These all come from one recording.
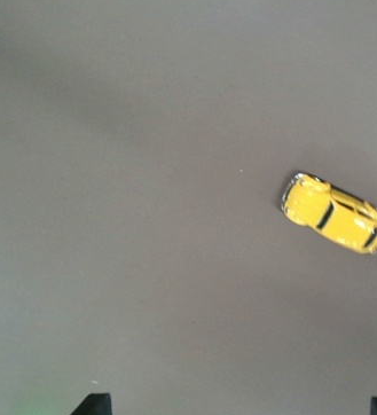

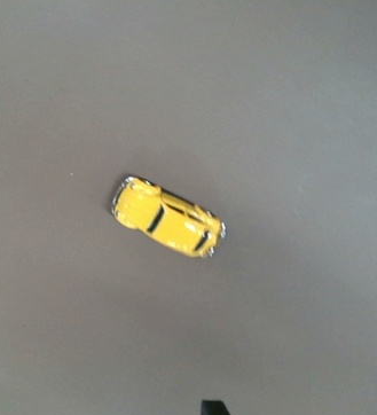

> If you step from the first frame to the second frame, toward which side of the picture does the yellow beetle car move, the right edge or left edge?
left edge
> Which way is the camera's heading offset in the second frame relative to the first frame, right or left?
right
